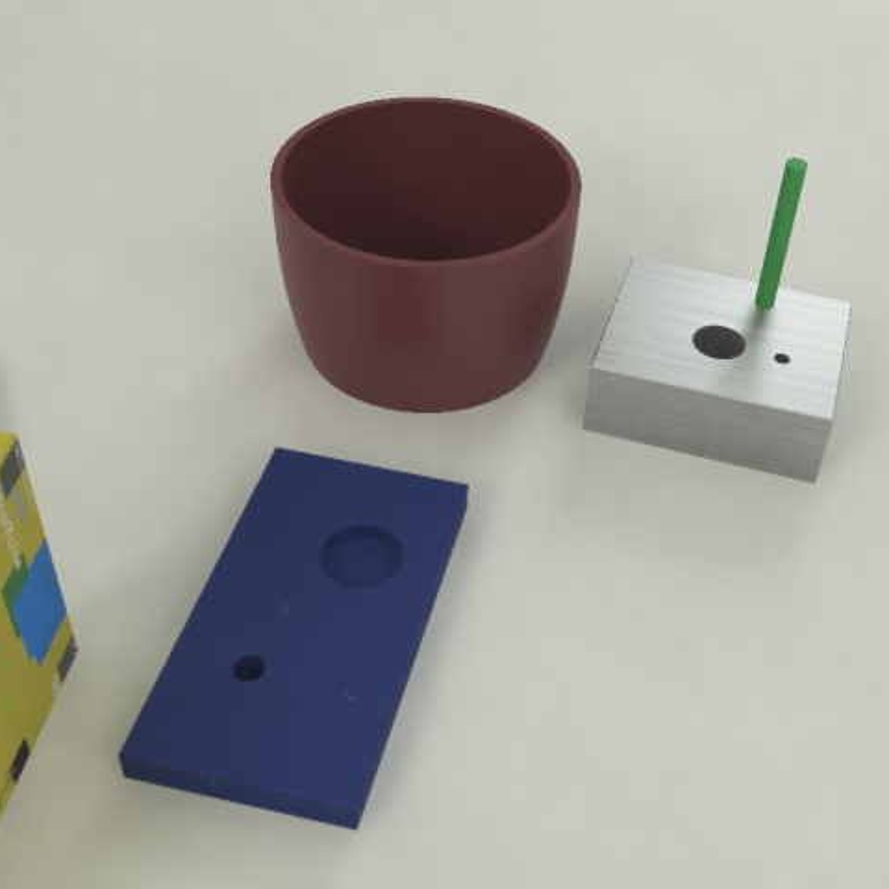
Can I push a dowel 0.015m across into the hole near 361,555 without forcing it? yes
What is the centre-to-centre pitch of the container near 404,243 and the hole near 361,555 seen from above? roughly 0.106m
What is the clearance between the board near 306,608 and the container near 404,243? roughly 0.030m
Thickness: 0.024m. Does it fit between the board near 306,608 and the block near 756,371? yes
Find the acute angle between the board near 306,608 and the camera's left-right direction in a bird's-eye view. roughly 75 deg
